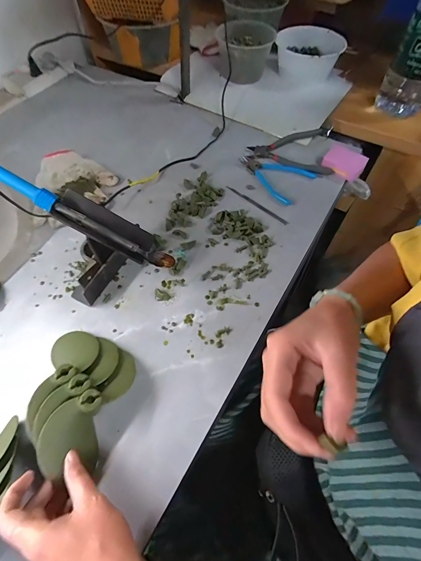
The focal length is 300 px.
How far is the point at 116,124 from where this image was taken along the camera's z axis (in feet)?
2.548

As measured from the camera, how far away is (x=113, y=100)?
799 millimetres

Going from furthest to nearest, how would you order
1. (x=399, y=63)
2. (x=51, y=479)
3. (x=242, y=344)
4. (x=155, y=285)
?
1. (x=399, y=63)
2. (x=155, y=285)
3. (x=242, y=344)
4. (x=51, y=479)

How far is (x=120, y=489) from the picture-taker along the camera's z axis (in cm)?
32.5

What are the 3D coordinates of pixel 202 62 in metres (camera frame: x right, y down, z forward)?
(-0.022, -0.627, 0.851)

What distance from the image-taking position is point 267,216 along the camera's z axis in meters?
0.536

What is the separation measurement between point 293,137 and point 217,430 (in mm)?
602

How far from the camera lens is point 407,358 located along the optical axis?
244mm

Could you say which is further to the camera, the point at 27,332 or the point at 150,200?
the point at 150,200

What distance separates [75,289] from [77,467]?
250 millimetres

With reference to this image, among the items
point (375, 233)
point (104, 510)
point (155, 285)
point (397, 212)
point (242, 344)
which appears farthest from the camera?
point (375, 233)

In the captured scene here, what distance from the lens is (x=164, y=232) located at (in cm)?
53.0

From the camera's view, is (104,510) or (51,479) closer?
(104,510)

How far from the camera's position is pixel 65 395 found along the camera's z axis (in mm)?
334

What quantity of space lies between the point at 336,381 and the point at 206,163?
1.728ft

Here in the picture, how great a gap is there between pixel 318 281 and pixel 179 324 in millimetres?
828

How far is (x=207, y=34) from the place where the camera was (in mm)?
855

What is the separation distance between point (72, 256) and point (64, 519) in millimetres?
362

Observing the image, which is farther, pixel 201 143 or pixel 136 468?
pixel 201 143

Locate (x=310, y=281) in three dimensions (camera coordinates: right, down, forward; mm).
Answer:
(382, 4, 1132)

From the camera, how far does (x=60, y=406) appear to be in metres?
0.329

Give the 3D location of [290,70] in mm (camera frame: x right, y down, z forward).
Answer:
(201, -529, 745)

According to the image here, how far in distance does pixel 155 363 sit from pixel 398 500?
0.289 meters
